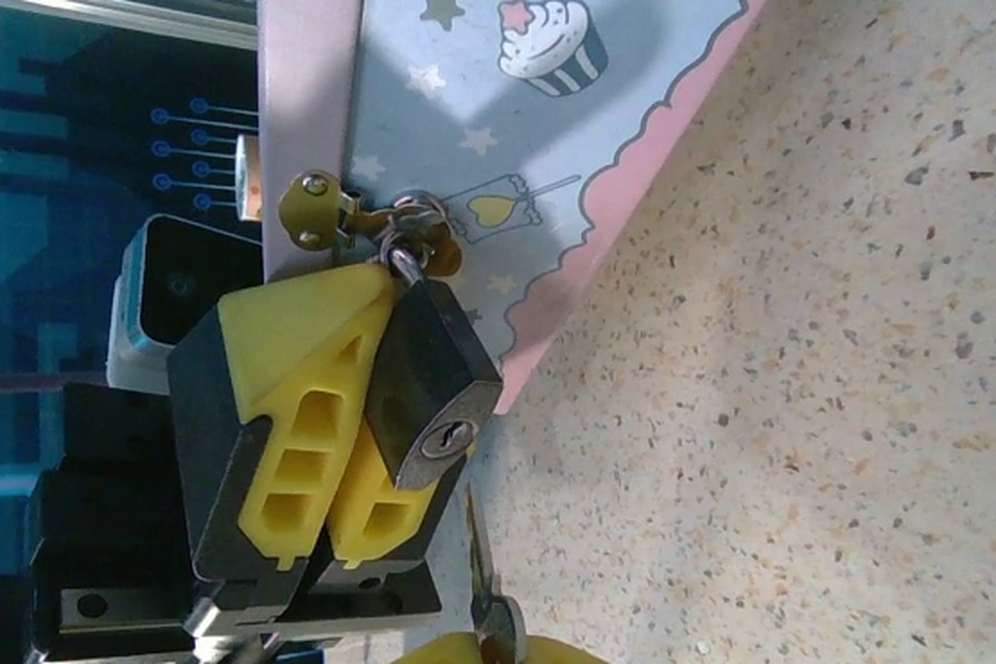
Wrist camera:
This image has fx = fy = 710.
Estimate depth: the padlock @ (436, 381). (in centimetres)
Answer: About 12.8 centimetres.
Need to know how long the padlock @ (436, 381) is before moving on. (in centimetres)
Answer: About 4.1 centimetres.
